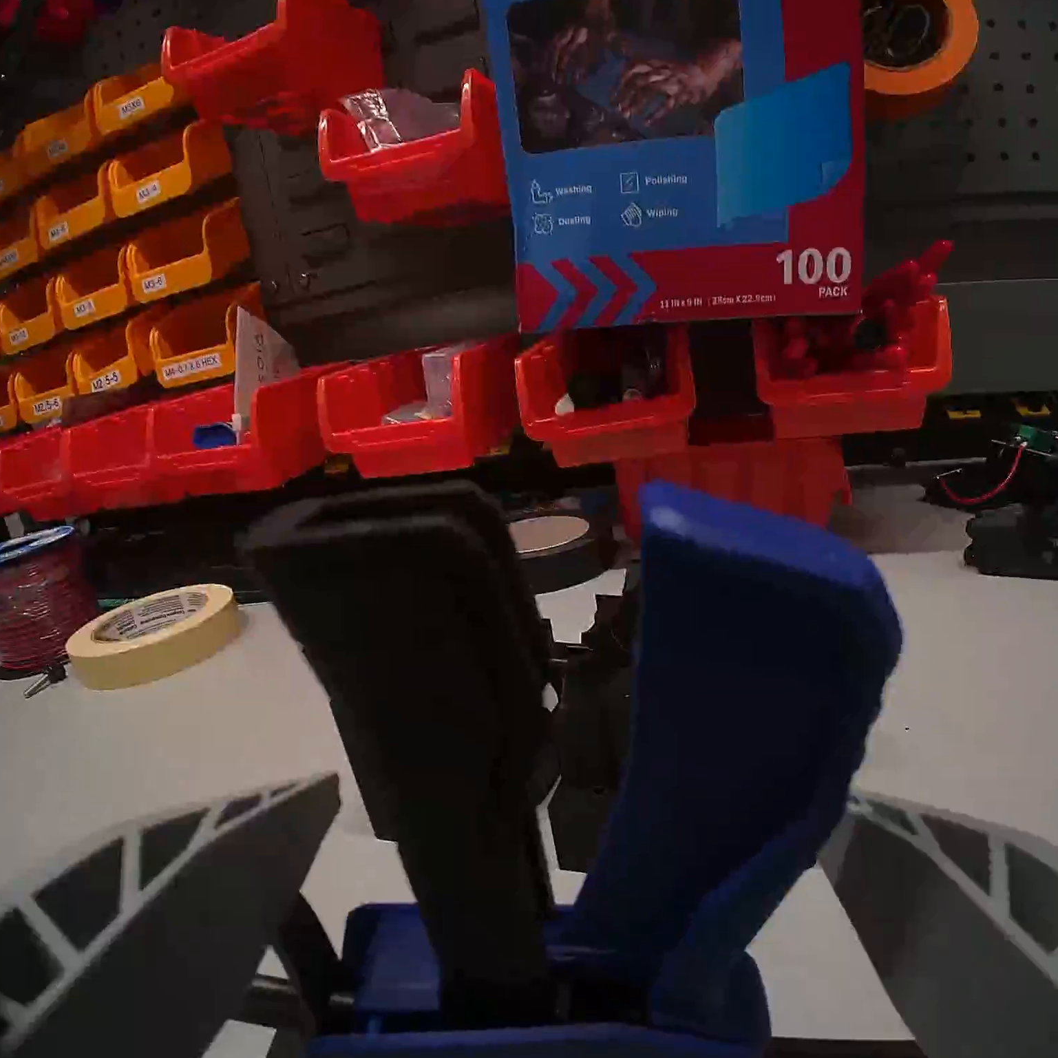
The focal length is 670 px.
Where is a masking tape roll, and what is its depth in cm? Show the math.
Position in the image: (155, 636)
Opposite edges: (72, 666), (238, 607)
Span in the image = sqrt((238 - 72)^2 + (666 - 607)^2) = 176 px
True span: about 11.0 cm
Depth = focal length * true span / span in the image = 670 * 11.0 / 176 = 41.9 cm
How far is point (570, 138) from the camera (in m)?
0.311
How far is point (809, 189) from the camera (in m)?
0.303
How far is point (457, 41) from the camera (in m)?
0.468
